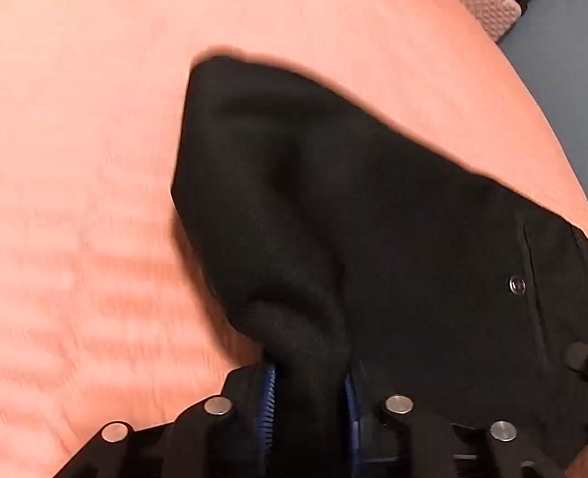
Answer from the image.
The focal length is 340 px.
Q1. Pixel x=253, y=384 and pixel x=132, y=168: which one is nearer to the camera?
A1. pixel x=253, y=384

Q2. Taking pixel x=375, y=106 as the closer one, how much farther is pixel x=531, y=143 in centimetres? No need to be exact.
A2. 16 centimeters

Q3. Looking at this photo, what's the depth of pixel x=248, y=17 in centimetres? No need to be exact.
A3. 26 centimeters

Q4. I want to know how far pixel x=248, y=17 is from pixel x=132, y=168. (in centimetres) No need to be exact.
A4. 20 centimeters

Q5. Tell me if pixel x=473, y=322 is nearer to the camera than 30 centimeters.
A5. yep

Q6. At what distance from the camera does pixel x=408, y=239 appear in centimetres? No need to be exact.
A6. 19 centimeters

